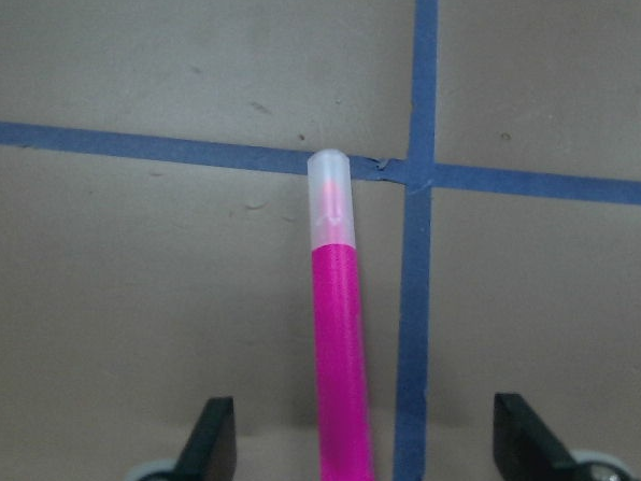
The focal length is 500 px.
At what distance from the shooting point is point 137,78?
0.20 meters

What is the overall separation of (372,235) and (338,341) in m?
0.04

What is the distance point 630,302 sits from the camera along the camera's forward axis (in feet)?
0.56

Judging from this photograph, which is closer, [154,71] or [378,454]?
[378,454]

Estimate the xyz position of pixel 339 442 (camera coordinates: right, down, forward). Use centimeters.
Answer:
(0.6, 6.0, 15.0)

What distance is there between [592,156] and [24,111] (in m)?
0.22

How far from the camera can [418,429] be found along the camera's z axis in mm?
159

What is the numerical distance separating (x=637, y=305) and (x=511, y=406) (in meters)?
0.07

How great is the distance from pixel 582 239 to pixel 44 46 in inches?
8.87

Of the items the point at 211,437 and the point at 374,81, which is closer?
the point at 211,437

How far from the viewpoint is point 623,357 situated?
166 millimetres

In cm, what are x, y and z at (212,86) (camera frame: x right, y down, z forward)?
(-4.3, -6.2, 20.0)

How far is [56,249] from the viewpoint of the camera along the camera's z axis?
0.18m

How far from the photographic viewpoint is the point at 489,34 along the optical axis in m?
0.21

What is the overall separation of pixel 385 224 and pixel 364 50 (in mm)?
77

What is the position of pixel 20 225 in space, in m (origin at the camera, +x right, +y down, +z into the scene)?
(-0.108, -0.005, 0.181)

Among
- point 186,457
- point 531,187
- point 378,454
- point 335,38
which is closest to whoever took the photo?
point 186,457

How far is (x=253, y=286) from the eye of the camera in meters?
0.17

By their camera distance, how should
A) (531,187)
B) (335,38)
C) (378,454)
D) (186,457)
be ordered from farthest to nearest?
(335,38) → (531,187) → (378,454) → (186,457)

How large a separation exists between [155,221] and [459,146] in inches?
4.62

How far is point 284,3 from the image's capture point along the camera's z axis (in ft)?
0.70

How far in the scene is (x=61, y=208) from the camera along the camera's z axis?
183 mm

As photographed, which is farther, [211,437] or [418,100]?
[418,100]
